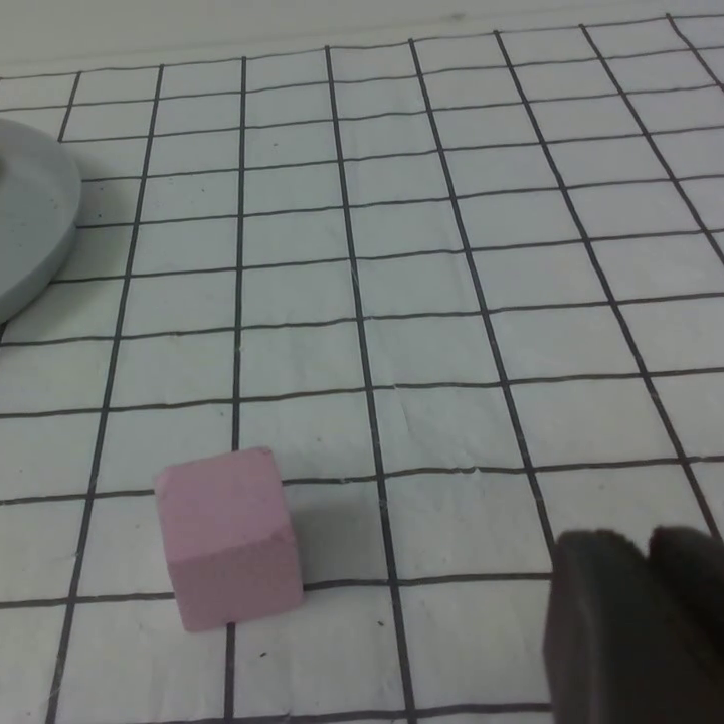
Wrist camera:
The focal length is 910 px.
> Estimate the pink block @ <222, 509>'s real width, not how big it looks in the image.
About 3.4 centimetres, judging by the image.
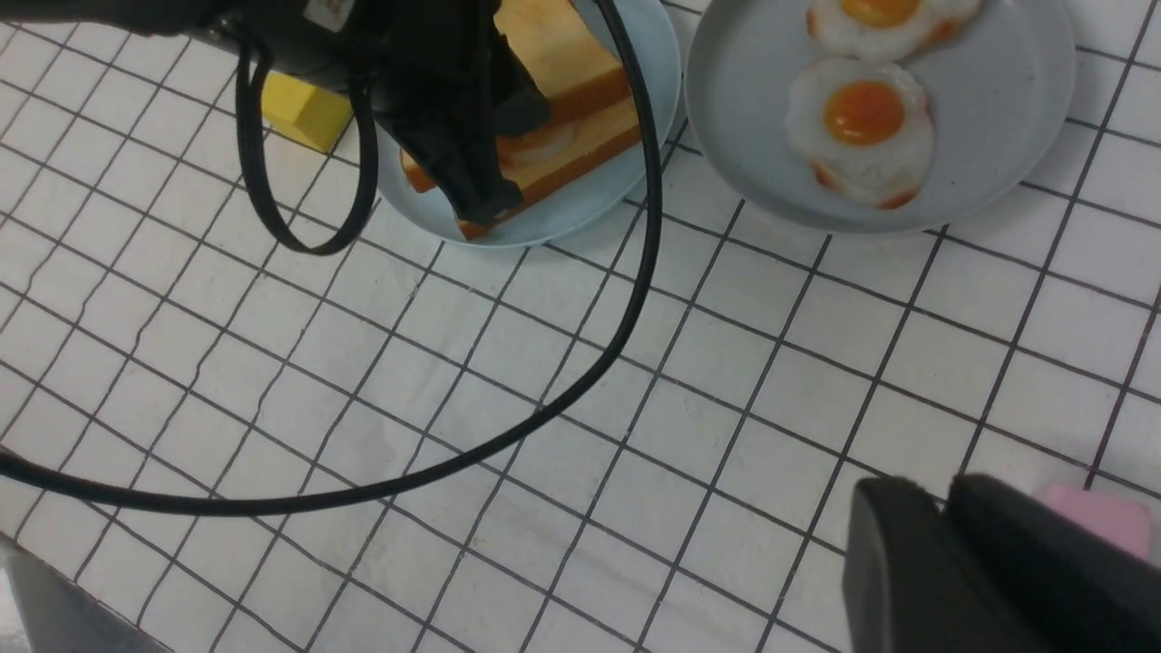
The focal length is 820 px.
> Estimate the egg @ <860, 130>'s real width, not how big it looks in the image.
About 7.5 centimetres, judging by the image.
